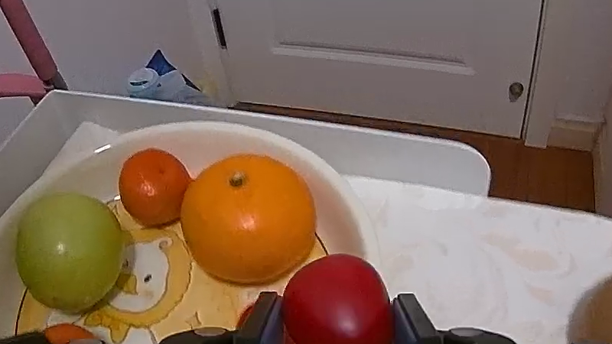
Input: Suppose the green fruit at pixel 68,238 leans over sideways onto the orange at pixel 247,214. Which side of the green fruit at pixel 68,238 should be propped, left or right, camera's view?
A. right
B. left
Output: A.
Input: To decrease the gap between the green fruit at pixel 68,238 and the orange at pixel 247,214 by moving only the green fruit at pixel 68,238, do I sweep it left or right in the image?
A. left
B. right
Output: B.
